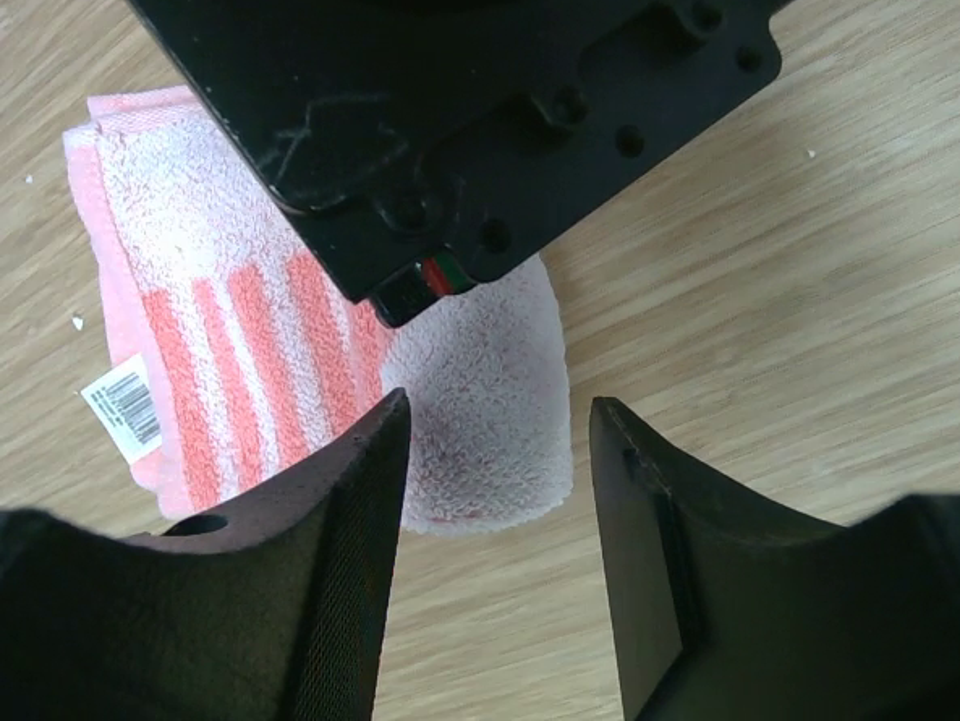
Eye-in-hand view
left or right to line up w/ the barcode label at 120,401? Looks like left.
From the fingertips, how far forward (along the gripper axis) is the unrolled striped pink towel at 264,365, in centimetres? Around 3.8 cm forward.
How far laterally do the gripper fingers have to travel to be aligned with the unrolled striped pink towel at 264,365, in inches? Close to 3.0 in left.
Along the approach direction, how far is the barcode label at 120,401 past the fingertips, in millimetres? The barcode label at 120,401 is 41 mm ahead.
